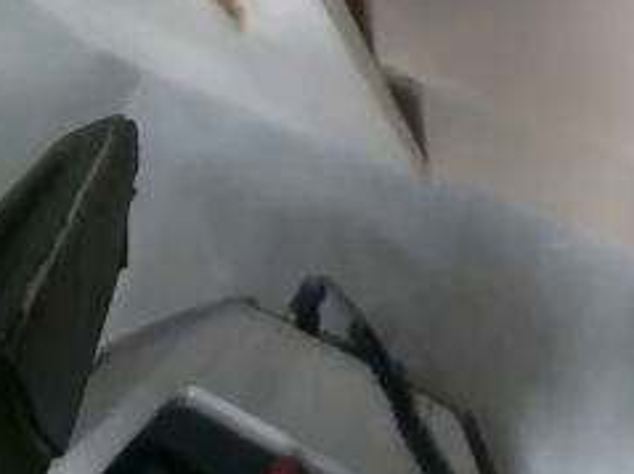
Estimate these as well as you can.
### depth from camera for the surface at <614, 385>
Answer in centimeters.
It's roughly 87.4 centimeters from the lens.

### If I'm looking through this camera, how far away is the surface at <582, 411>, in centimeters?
Somewhere near 88.4 centimeters.

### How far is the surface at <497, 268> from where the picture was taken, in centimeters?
Estimated at 93.2 centimeters.

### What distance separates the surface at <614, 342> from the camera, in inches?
It's 34.6 inches away.

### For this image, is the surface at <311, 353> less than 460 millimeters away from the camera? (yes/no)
no

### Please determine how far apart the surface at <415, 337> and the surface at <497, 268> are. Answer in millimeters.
About 119 millimeters.

